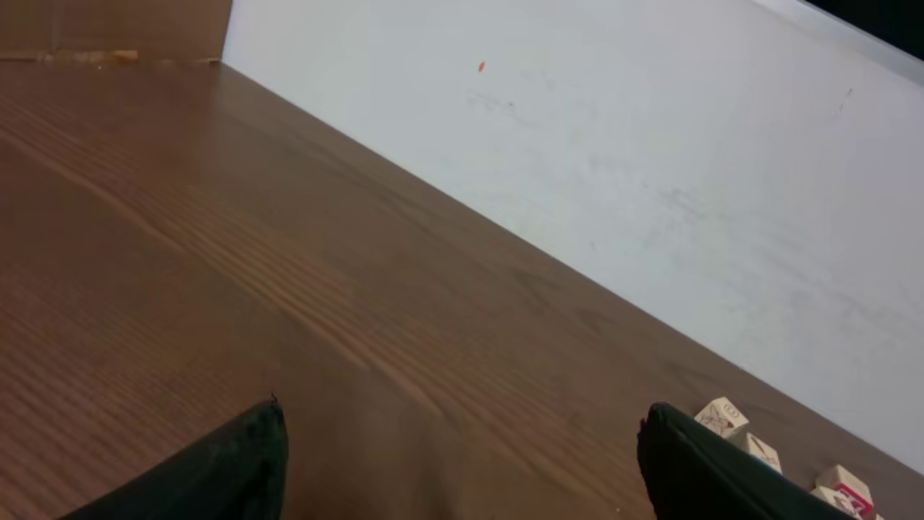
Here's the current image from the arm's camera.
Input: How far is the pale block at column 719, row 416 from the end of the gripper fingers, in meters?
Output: 0.432
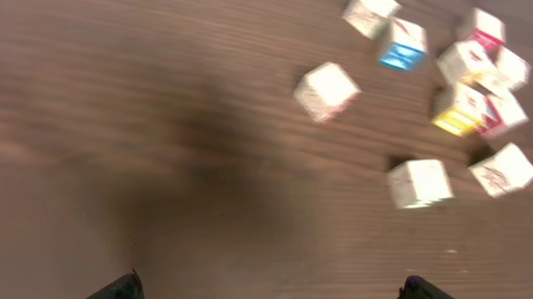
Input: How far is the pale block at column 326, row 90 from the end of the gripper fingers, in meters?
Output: 0.192
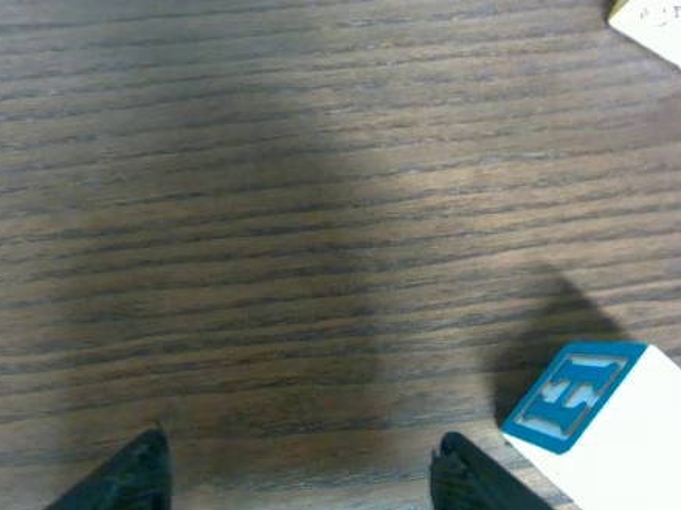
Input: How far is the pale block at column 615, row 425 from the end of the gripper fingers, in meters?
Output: 0.062
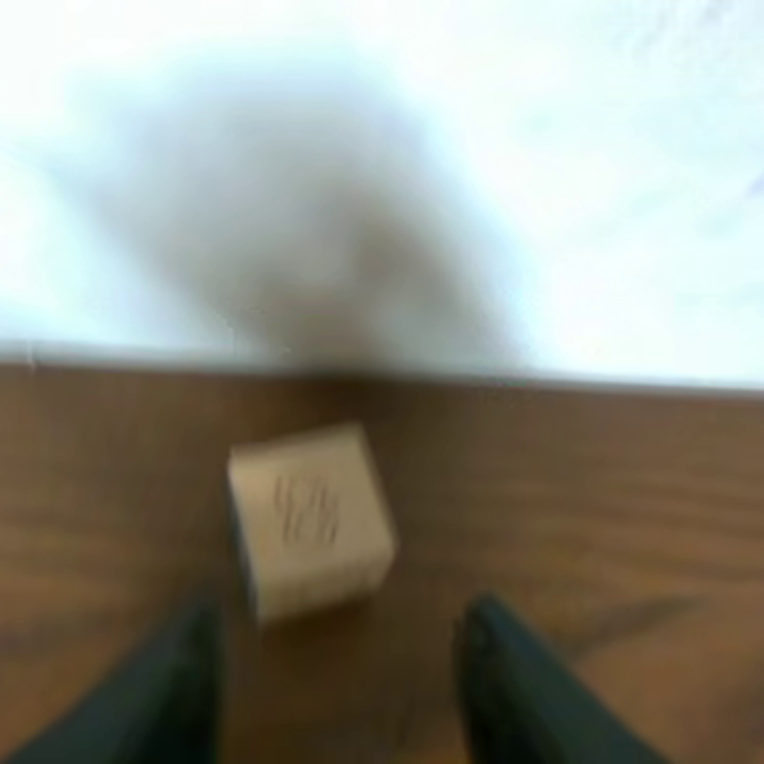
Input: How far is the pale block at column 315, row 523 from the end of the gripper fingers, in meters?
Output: 0.052
